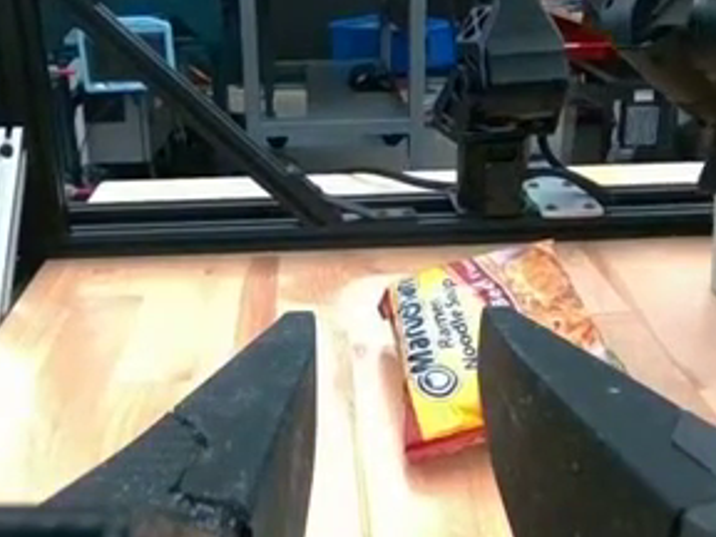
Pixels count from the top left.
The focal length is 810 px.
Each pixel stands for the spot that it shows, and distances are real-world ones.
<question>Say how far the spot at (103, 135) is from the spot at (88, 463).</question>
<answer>Approximately 255.2 centimetres.</answer>
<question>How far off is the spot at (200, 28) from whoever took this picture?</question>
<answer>It's about 251.4 centimetres away.</answer>
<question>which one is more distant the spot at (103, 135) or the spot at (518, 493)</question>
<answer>Farther: the spot at (103, 135)</answer>
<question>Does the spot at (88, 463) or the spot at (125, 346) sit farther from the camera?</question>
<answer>The spot at (125, 346), it's more distant.</answer>
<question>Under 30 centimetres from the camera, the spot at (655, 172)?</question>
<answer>No</answer>
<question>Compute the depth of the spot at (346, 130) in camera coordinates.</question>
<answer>It's roughly 292.8 centimetres from the lens.</answer>
